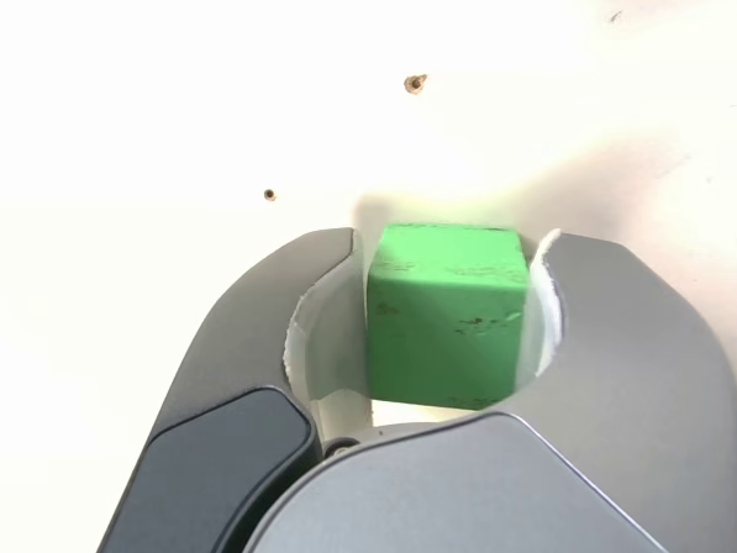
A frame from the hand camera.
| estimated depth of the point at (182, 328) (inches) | 7.5 |
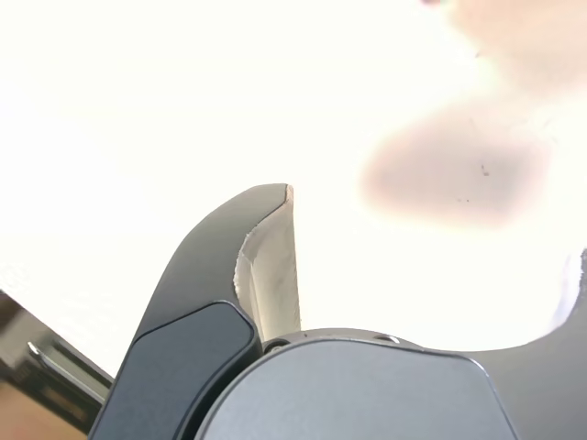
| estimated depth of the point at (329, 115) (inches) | 8.7 |
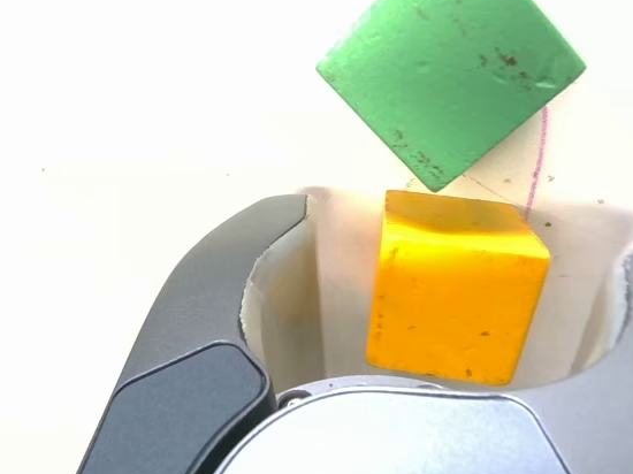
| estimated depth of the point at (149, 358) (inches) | 2.8 |
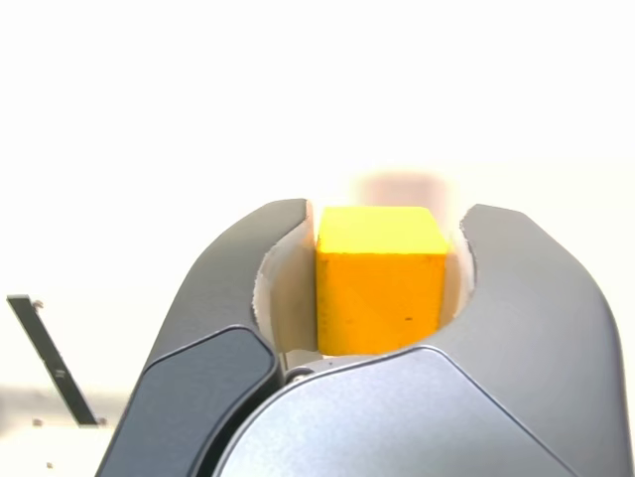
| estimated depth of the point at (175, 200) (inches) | 9.7 |
